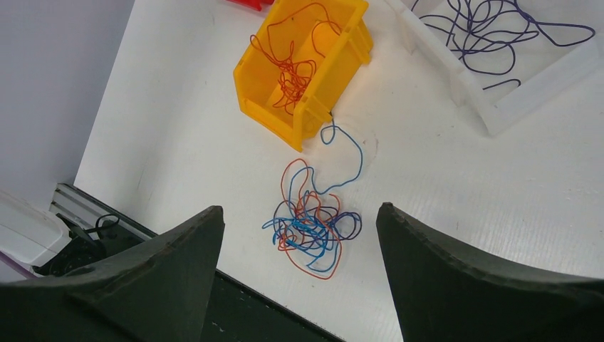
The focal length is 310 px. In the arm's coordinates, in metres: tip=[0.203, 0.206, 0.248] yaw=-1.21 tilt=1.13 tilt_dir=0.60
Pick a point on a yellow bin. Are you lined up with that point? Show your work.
Yellow bin: at (345, 48)
Spot straight below the gripper: (392, 225)
Error right in the picture: about -0.028 m
Error up in the picture: about 0.194 m
Picture right, in the arm's axes = (cos(yaw), sin(yaw)) = (cos(-1.21), sin(-1.21)) = (0.353, -0.936)
Picture up, in the arm's axes = (-sin(yaw), cos(yaw)) = (0.936, 0.353)
Move = error right * picture right + error up * picture up = -0.028 * (0.353, -0.936) + 0.194 * (0.936, 0.353) = (0.172, 0.095) m
New position = tip + move = (0.203, 0.206) + (0.172, 0.095) = (0.375, 0.301) m
Distance to move = sqrt(0.172^2 + 0.095^2) = 0.196 m
Lined up (within 0.02 m)? 0.196 >= 0.02, so no
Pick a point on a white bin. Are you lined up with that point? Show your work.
White bin: at (552, 65)
Spot straight below the gripper: (392, 225)
Error right in the picture: about 0.158 m
Error up in the picture: about 0.137 m
Picture right, in the arm's axes = (cos(yaw), sin(yaw)) = (cos(-1.21), sin(-1.21)) = (0.353, -0.936)
Picture up, in the arm's axes = (-sin(yaw), cos(yaw)) = (0.936, 0.353)
Move = error right * picture right + error up * picture up = 0.158 * (0.353, -0.936) + 0.137 * (0.936, 0.353) = (0.184, -0.100) m
New position = tip + move = (0.203, 0.206) + (0.184, -0.100) = (0.387, 0.106) m
Distance to move = sqrt(0.184^2 + (-0.100)^2) = 0.209 m
Lined up (within 0.02 m)? 0.209 >= 0.02, so no
